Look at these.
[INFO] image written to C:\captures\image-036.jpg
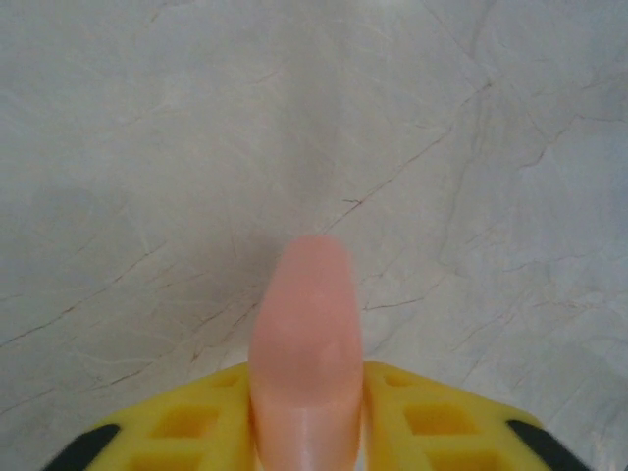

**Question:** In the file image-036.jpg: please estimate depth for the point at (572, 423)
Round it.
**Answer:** I'd estimate 9 in.

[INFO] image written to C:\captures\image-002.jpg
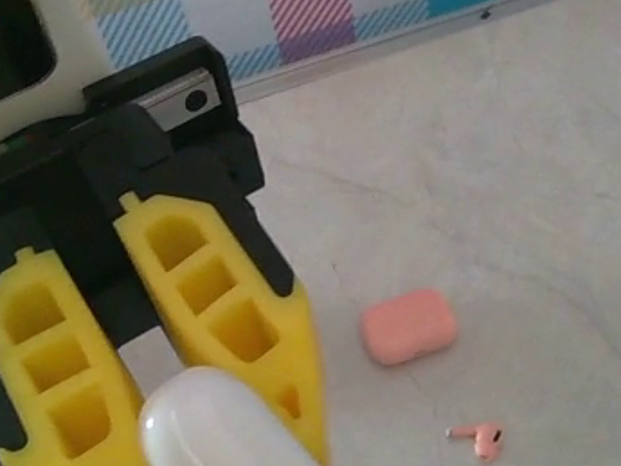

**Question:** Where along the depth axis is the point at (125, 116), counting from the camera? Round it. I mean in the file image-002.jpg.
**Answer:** The point at (125, 116) sits about 6 in away.

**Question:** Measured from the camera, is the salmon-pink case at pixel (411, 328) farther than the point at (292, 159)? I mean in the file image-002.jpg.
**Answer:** No.

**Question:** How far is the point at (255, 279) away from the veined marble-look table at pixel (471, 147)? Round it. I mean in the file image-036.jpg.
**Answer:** Around 5 in, point to point.

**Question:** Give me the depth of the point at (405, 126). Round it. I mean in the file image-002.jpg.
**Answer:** Depth: 25 in.

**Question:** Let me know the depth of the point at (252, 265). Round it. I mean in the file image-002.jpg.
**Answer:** Its depth is about 5 in.

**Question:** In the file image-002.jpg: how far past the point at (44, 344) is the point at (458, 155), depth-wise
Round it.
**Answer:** My estimate is 18 in.

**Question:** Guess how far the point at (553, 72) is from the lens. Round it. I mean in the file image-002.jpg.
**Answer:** Approximately 25 in.

